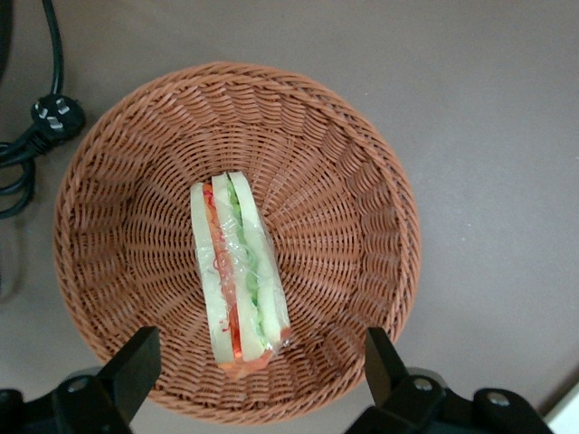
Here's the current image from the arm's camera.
[request] is the surface at (320, 379) closer than 20 inches to the camera
[reply] yes
[request] How far away does the sandwich sit from the point where this was shot?
[reply] about 9.2 inches
[request] How far is the reddish-brown wicker basket seen at (354, 190) from the surface at (459, 292)?
[reply] about 5.7 inches
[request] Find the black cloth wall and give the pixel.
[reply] not visible
[request] Of the surface at (42, 99) and the surface at (377, 385), which lies nearer to the camera?
[reply] the surface at (377, 385)
